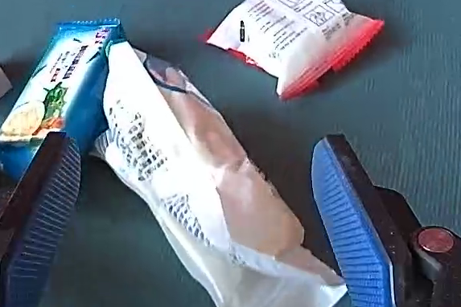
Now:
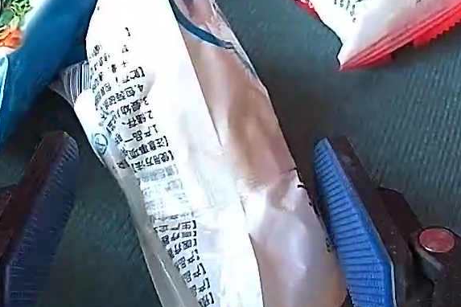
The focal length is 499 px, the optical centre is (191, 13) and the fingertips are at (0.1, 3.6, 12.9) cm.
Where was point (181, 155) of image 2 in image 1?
[171, 158]
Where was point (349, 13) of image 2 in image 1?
[279, 60]
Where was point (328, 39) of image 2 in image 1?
[268, 81]
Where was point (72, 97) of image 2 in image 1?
[103, 153]
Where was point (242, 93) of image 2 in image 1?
[204, 118]
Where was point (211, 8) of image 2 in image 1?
[179, 75]
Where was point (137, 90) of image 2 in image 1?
[138, 126]
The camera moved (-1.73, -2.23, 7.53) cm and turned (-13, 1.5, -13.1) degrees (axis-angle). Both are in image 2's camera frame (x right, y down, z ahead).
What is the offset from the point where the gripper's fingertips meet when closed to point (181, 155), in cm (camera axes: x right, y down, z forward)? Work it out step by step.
Match in image 1: (171, 158)
Lens distortion: small
Corrected for the turn = (171, 158) rotated by (13, -1.5, 13.1) degrees = (140, 33)
Parallax in y = 33 − 155 = -122 px
Pixels from centre = 33 − 13 = 20 px
Depth = (focal length × move down − pixels from centre × move ahead) / parallax = (499 × (-2.23) − 20 × 7.53) / (-122) = (-1112.77 − 150.6) / (-122) = -1263.37 / (-122) = 10.4 cm
Right of the camera = (x − centre x) × depth / focal length = (181 − 191) × 10.4 / 499 = -0.2 cm
Down from the camera = (y − centre y) × depth / focal length = (155 − 13) × 10.4 / 499 = 3.0 cm
Offset = (right, down, depth) − fingertips = (-0.2, 3.0, 10.4) − (0.1, 3.6, 12.9) = (-0.3, -0.6, -2.5) cm
Between the fingers? maybe
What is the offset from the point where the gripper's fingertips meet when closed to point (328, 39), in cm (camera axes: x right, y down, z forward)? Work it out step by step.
Match in image 1: (268, 81)
Lens distortion: small
Corrected for the turn = (268, 81) rotated by (13, -1.5, 13.1) degrees = (250, -18)
Parallax in x = 250 − 328 = -78 px
Pixels from centre = 250 − 191 = 59 px
Depth = (focal length × move right − pixels from centre × move ahead) / parallax = (499 × (-1.73) − 59 × 7.53) / (-78) = (-863.27 − 444.27) / (-78) = -1307.54 / (-78) = 16.8 cm
Right of the camera = (x − centre x) × depth / focal length = (328 − 191) × 16.8 / 499 = 4.6 cm
Down from the camera = (y − centre y) × depth / focal length = (39 − 13) × 16.8 / 499 = 0.9 cm
Offset = (right, down, depth) − fingertips = (4.6, 0.9, 16.8) − (0.1, 3.6, 12.9) = (4.5, -2.7, 3.9) cm
Between the fingers? no
